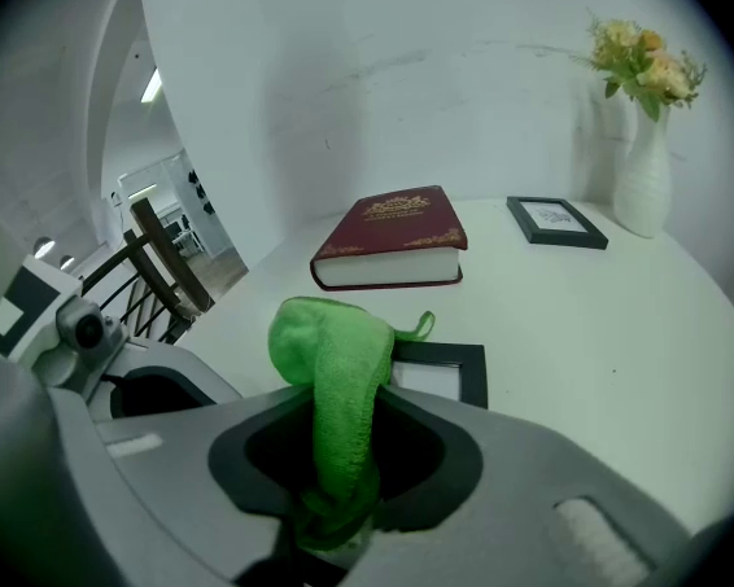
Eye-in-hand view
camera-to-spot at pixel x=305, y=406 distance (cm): 8.3
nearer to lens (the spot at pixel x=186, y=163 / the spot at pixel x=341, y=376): spot at pixel x=341, y=376
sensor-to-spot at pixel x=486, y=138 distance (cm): 26.9
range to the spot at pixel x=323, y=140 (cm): 35.3
